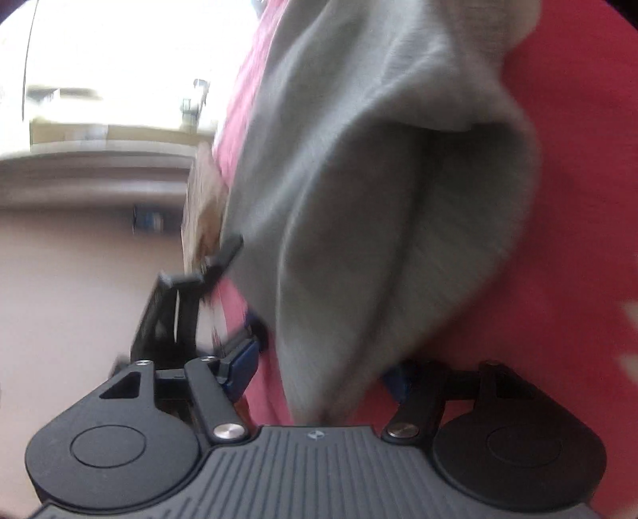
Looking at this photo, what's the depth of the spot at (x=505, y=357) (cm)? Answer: 7.2
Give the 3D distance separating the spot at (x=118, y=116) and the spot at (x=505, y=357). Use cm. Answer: 213.5
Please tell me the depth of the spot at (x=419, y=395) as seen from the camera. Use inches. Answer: 2.8
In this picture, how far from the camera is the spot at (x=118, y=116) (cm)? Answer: 139.3
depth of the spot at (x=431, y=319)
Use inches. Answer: 3.5
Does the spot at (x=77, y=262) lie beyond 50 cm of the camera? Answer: yes
